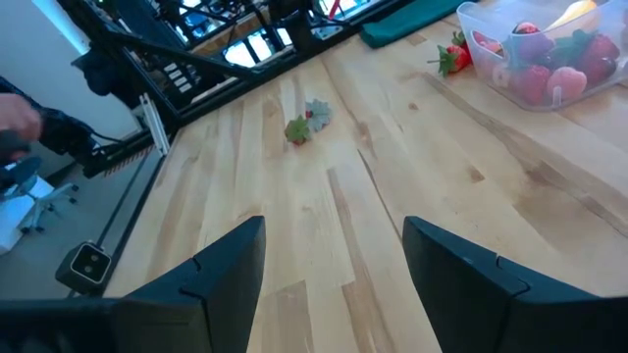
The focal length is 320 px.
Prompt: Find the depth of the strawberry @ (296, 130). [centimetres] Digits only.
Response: 43.4

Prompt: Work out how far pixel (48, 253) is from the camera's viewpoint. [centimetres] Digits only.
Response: 266.1

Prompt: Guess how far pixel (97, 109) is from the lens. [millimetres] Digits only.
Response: 3320

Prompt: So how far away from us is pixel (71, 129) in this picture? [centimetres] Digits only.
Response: 72.8

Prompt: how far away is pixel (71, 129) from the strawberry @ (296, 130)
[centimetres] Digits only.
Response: 61.4

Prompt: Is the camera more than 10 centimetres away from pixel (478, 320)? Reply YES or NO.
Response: NO

